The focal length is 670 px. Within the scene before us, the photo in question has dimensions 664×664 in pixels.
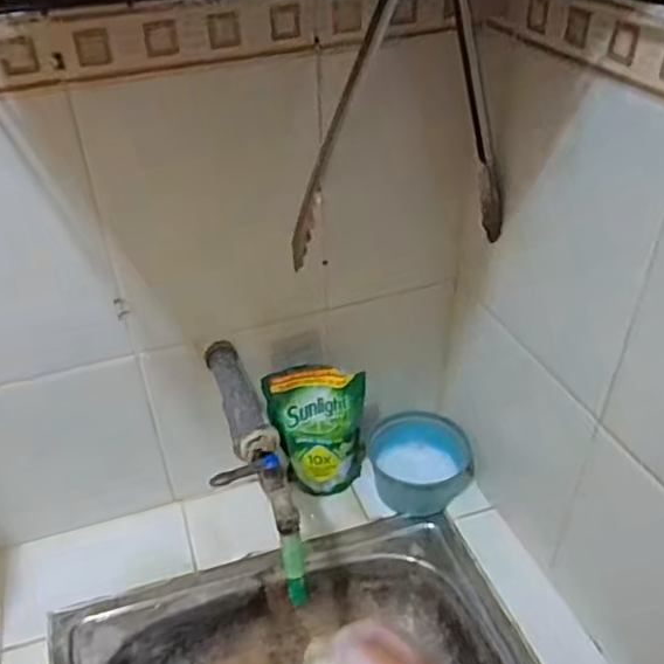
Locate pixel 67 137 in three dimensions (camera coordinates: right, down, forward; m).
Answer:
(-0.200, -0.146, 0.512)

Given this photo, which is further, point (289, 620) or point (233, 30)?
point (289, 620)

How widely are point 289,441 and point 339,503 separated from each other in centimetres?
10.3

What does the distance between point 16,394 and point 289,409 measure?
0.274 meters

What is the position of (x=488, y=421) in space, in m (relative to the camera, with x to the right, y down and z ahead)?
(0.168, 0.097, 0.725)

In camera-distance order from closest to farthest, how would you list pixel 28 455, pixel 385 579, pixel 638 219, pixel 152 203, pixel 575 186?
pixel 638 219, pixel 575 186, pixel 152 203, pixel 28 455, pixel 385 579

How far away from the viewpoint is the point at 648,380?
488mm

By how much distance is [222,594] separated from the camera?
694 mm

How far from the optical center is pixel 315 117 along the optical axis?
0.577 m

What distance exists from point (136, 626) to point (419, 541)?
12.17 inches

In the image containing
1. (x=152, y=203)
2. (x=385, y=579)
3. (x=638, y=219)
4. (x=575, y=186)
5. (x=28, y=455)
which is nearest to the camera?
(x=638, y=219)

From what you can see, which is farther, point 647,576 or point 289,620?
point 289,620

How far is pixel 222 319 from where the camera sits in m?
0.643

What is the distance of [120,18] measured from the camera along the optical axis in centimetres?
47.8

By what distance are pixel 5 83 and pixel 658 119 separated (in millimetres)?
433

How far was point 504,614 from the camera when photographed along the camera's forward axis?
2.140ft

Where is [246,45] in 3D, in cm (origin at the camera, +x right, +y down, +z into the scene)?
(-6.6, -21.8, 52.8)

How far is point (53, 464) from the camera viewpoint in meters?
0.664

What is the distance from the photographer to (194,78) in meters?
0.528

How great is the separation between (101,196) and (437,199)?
0.334 m

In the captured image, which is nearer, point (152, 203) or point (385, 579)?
point (152, 203)

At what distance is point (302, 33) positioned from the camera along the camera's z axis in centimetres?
53.5

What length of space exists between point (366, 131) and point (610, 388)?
14.08 inches
